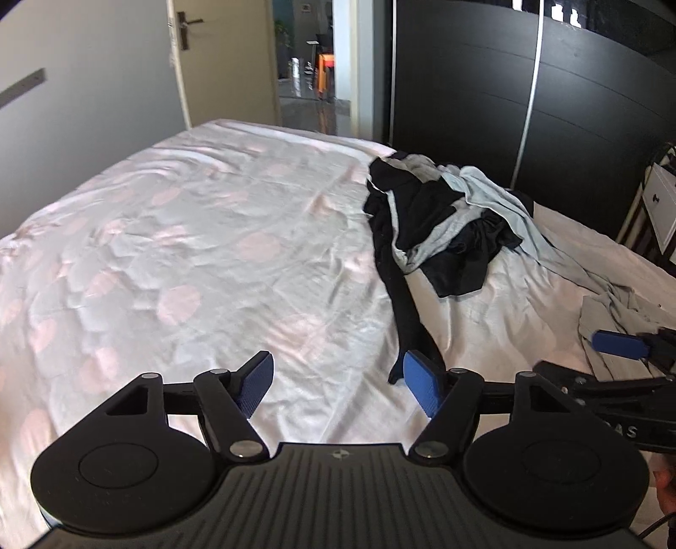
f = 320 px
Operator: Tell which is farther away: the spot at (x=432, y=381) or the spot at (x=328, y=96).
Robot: The spot at (x=328, y=96).
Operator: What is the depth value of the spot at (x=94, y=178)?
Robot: 796 millimetres.
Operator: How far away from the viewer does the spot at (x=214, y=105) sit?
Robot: 1627 millimetres.
